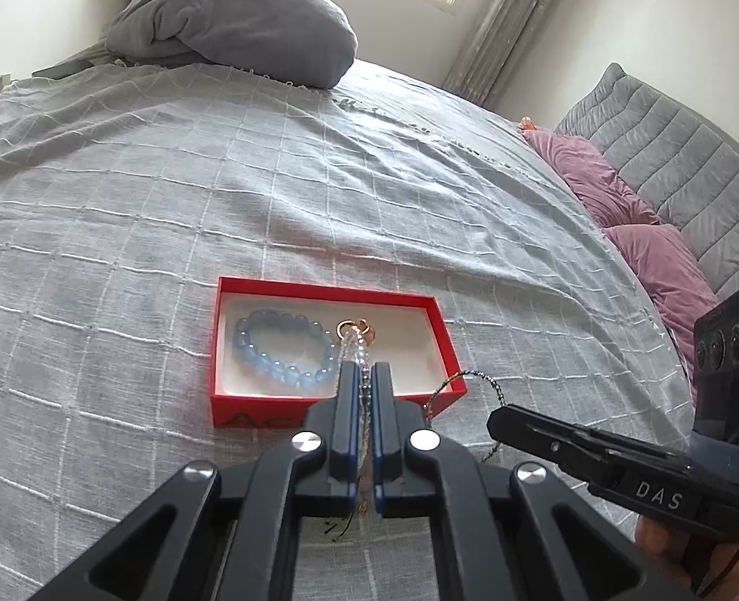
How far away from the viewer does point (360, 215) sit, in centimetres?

43 cm, roughly.

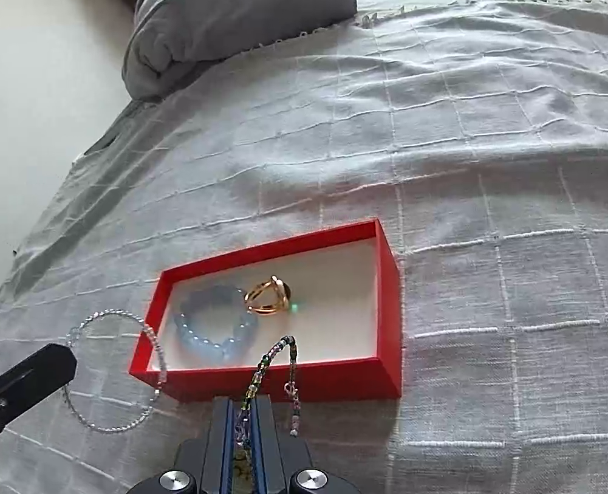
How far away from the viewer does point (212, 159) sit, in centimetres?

49 cm, roughly.

